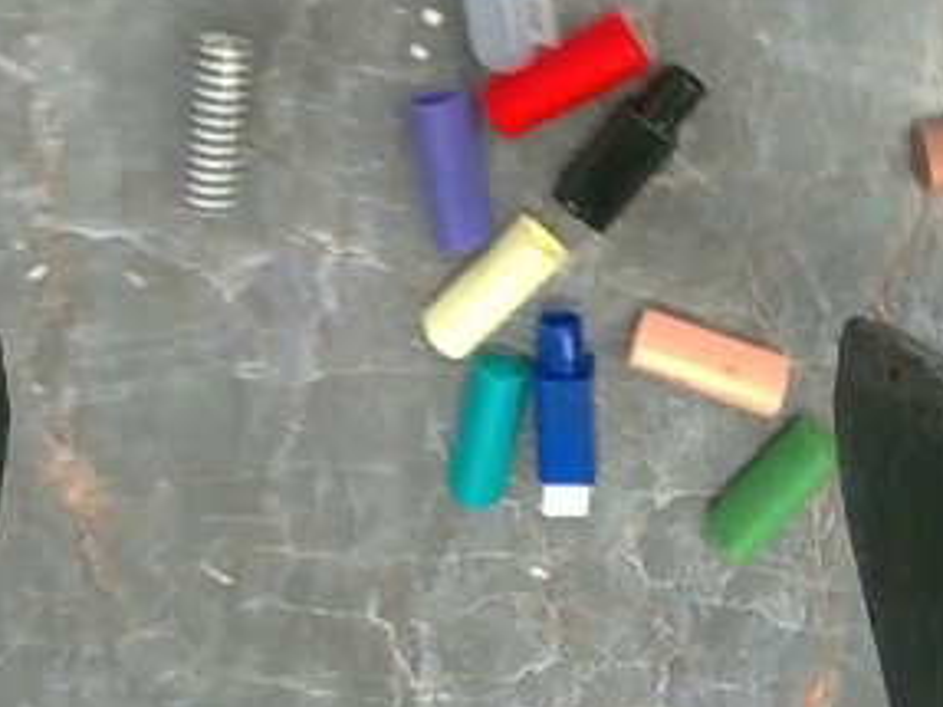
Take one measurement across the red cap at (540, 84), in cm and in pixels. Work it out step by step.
Physical span ≈ 3.1 cm
Edge pixels: (484, 113), (637, 36)
Apparent span = √((637 − 484)² + (113 − 36)²) = 171 px
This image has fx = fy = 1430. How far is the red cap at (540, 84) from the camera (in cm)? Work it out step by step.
Distance from the camera = focal length × physical span ÷ apparent span = 1430 × 3.1 ÷ 171 = 25.9 cm
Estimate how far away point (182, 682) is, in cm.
32.8
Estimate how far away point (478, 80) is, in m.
0.275
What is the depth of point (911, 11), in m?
0.258
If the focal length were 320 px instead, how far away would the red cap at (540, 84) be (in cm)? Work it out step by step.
Distance from the camera = focal length × physical span ÷ apparent span = 320 × 3.1 ÷ 171 = 5.8 cm
